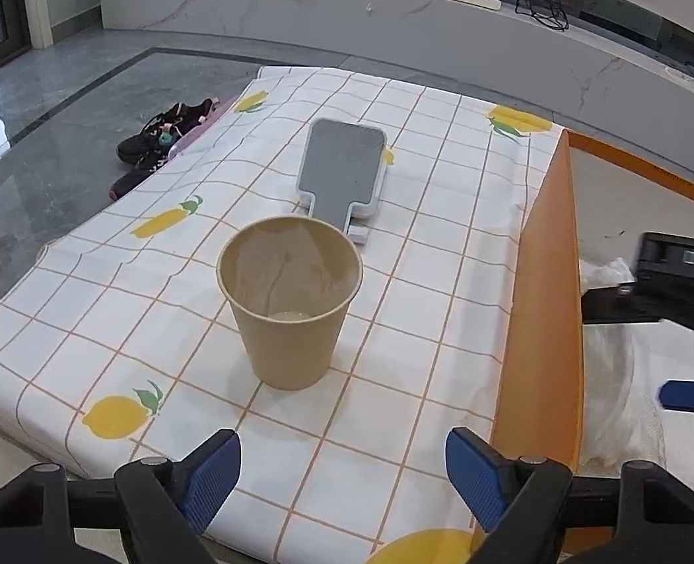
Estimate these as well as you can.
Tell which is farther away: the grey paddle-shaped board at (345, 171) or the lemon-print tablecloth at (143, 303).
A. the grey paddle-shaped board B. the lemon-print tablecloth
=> A. the grey paddle-shaped board
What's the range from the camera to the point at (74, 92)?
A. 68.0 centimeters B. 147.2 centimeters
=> B. 147.2 centimeters
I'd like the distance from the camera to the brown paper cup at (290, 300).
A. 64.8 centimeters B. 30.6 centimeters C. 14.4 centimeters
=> B. 30.6 centimeters
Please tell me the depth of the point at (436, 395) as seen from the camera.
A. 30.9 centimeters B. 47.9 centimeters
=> A. 30.9 centimeters
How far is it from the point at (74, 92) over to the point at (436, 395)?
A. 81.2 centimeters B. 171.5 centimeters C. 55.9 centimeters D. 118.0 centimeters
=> B. 171.5 centimeters
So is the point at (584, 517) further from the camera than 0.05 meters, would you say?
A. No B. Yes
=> B. Yes
